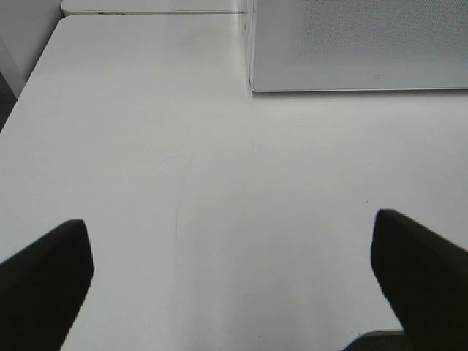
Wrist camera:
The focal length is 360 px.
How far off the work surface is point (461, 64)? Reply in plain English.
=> It's 5.2 centimeters up.
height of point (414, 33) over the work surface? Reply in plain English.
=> Its height is 10.0 centimeters.
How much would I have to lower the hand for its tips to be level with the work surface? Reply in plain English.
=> The tips are 24.2 centimeters up.
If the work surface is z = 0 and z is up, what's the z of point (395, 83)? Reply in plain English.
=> It's 2.3 centimeters up.
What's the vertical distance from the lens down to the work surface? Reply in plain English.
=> It's 35.4 centimeters up.
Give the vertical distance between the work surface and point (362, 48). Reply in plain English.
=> Its height is 8.1 centimeters.
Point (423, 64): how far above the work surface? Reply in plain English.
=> Its height is 5.3 centimeters.
